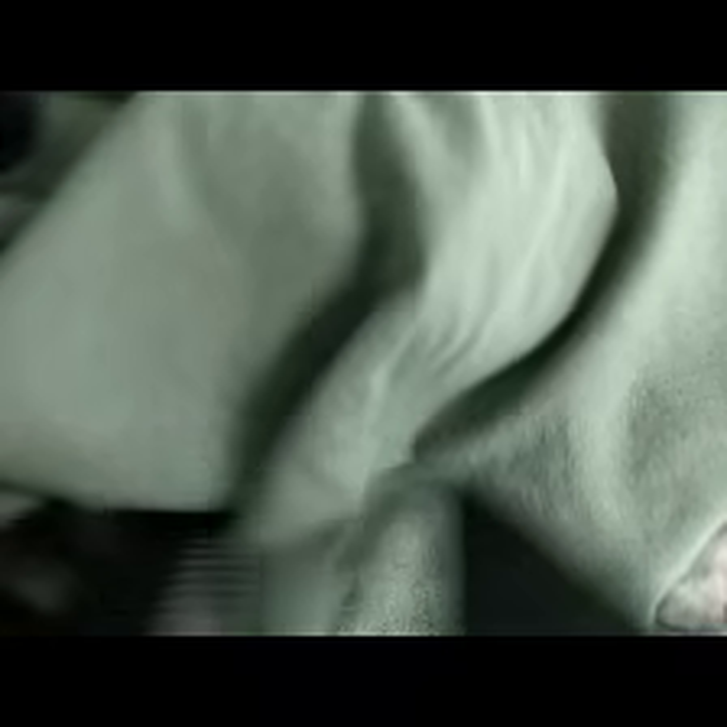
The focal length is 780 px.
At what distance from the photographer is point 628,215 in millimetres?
262

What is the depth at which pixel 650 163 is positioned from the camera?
0.855 ft
